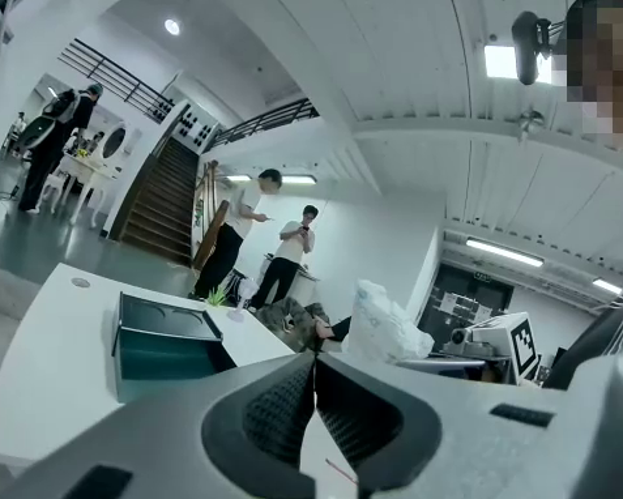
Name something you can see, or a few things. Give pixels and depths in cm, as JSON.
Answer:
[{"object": "box", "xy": [161, 344], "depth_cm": 32.3}]

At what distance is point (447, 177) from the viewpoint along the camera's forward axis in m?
2.119

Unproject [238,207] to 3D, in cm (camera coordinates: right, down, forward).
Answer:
(-68.7, -40.5, 177.5)

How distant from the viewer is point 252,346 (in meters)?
0.624

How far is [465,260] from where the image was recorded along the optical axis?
372.3 centimetres

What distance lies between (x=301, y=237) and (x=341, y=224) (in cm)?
97.3

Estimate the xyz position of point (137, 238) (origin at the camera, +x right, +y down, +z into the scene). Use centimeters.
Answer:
(-250.4, -18.6, 229.6)

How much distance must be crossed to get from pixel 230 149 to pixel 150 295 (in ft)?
14.507

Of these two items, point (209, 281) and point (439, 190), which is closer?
point (209, 281)

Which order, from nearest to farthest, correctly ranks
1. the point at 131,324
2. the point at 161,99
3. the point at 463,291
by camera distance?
the point at 131,324 < the point at 463,291 < the point at 161,99

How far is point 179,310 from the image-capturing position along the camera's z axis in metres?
0.449

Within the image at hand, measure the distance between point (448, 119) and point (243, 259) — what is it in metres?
4.088

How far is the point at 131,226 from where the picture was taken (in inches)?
91.76

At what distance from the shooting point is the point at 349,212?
125.05 inches

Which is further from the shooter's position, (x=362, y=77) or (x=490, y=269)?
(x=490, y=269)

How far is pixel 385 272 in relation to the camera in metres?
2.526

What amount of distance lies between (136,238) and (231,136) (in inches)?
155.44

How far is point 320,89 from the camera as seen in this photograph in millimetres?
1548
